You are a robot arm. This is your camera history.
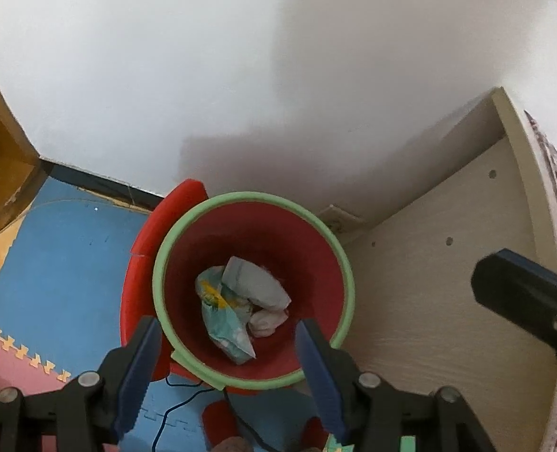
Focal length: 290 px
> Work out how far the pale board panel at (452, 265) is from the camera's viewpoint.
32.2 cm
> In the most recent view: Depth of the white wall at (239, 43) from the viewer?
29.8 cm
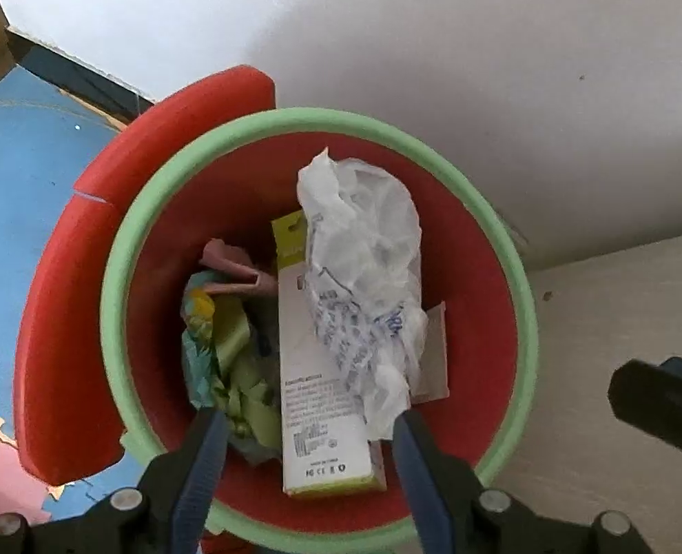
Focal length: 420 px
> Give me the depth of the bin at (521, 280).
24.9 cm
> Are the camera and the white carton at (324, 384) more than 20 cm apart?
yes
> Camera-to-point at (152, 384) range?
22.1 cm
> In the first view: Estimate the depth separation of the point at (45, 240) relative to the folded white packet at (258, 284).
15.5 cm
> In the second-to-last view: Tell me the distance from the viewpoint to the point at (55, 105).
42.4 cm
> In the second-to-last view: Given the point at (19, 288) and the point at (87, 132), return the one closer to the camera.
the point at (87, 132)
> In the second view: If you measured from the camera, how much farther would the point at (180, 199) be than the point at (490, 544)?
14.8 cm
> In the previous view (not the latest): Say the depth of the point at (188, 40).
29.9 cm
